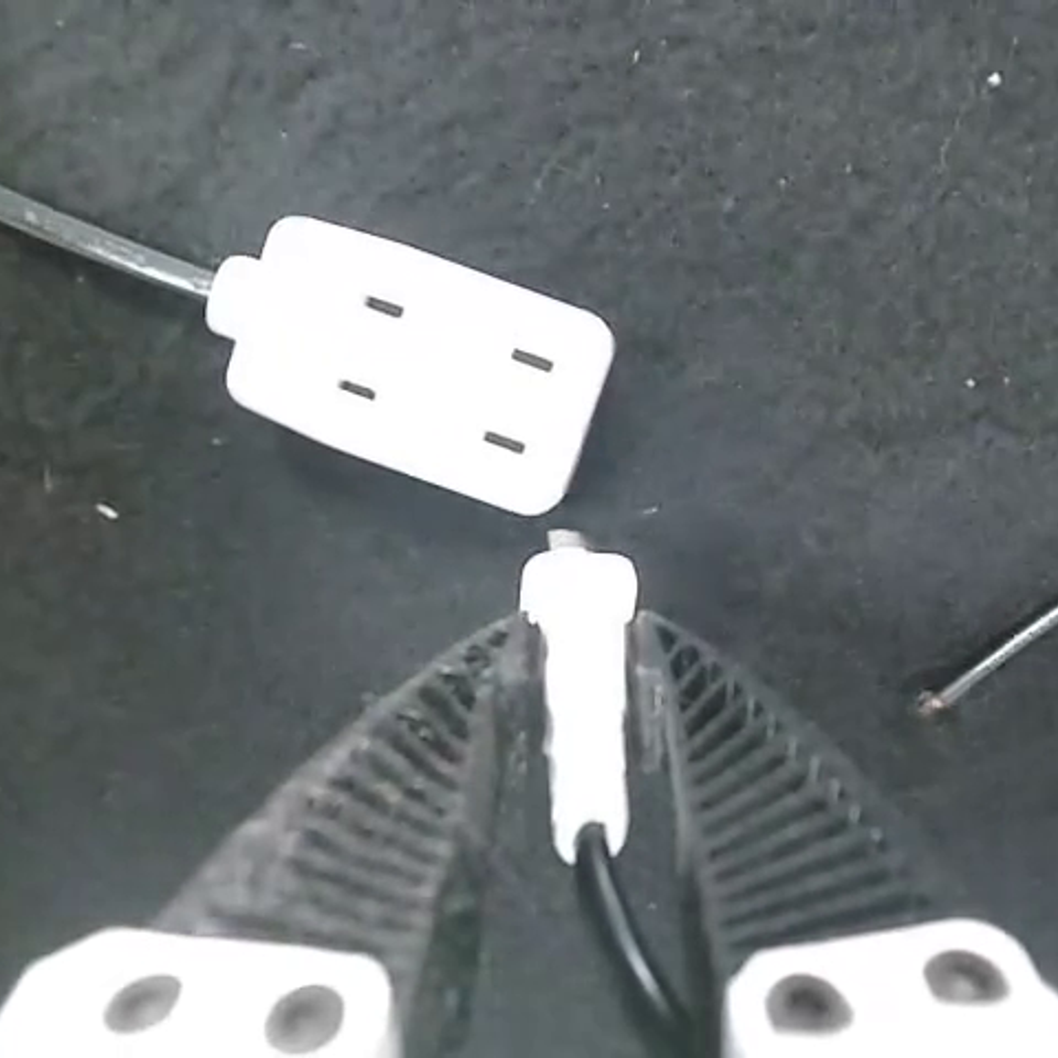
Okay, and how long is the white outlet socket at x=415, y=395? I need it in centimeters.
5.7 cm
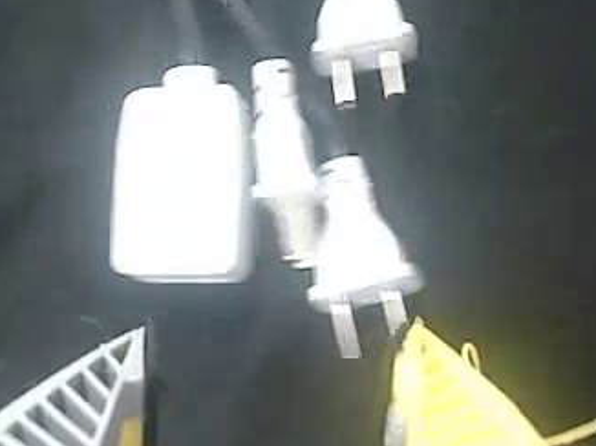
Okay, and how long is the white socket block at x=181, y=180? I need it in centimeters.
5.4 cm
